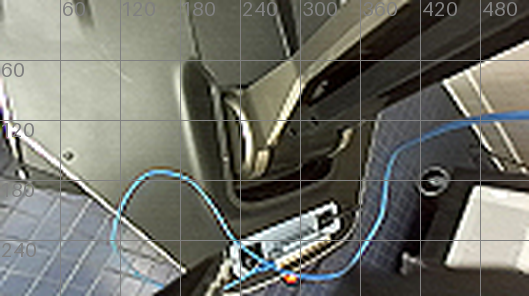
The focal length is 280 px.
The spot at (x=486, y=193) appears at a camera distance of one hundred two centimetres.
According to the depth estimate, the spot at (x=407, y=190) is one hundred twenty-six centimetres from the camera.
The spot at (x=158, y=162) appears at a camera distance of thirty-seven centimetres.
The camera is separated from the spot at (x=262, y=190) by forty-six centimetres.
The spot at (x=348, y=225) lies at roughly fifty-four centimetres from the camera.
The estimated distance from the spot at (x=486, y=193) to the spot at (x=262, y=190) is one hundred centimetres.
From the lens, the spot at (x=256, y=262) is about forty-three centimetres away.
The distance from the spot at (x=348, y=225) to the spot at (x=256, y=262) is twenty centimetres.
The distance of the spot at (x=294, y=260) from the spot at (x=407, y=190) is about ninety-nine centimetres.
